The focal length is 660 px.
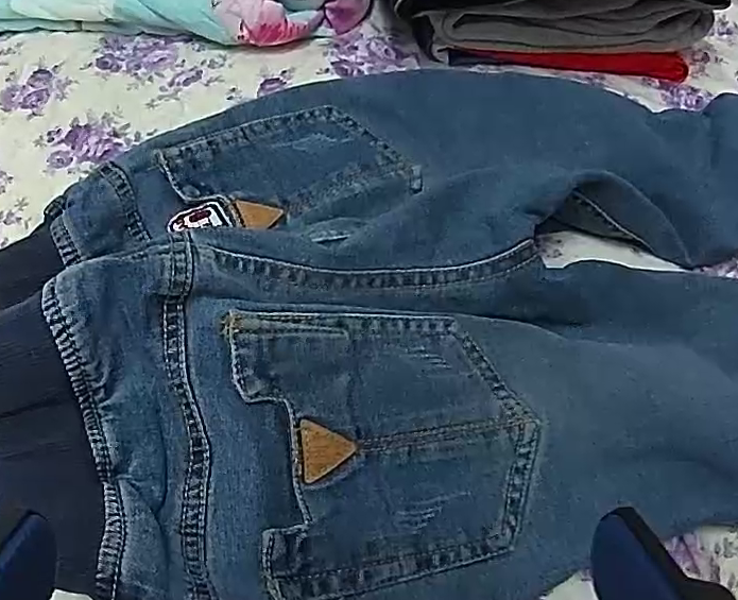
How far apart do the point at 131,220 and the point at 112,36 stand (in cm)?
19.2

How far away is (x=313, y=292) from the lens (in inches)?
10.47

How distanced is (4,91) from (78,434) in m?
0.275

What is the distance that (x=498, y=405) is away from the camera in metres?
0.274

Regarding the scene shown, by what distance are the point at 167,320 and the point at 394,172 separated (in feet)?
0.501

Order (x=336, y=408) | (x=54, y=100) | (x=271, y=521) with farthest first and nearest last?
(x=54, y=100) → (x=336, y=408) → (x=271, y=521)

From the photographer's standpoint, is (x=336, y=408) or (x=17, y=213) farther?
(x=17, y=213)

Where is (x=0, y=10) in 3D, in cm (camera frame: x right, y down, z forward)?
(-26.2, -21.6, 38.7)

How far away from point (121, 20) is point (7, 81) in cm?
8.9

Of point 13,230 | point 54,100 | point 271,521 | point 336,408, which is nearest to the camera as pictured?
point 271,521

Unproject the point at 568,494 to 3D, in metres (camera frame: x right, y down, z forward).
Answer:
(0.085, 0.081, 0.259)

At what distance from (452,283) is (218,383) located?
0.114m

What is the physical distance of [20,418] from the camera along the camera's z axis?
216 millimetres

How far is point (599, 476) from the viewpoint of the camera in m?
0.264

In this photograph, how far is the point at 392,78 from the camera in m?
0.365

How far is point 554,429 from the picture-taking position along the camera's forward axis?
27.3cm

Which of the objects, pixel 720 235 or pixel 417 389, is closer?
pixel 417 389

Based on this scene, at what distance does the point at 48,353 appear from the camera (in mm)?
217

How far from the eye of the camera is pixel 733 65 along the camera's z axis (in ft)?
1.610

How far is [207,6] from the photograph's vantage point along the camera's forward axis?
388mm

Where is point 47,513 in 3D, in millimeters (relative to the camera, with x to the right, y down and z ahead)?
(-107, 71, 192)

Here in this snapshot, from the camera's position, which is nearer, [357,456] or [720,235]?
[357,456]

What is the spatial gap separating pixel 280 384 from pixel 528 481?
0.362ft
